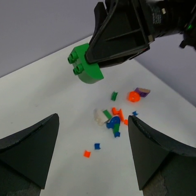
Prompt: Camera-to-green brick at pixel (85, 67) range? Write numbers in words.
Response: nineteen centimetres

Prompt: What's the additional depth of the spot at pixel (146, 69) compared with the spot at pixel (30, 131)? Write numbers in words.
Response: sixty-eight centimetres

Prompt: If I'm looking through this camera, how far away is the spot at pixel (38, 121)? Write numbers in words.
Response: forty-six centimetres

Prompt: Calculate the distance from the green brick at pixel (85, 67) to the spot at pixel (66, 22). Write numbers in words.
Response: forty-seven centimetres

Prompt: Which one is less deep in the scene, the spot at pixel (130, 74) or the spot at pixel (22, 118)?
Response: the spot at pixel (22, 118)

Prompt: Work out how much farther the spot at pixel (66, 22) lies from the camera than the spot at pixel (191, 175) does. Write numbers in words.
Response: fifty-three centimetres

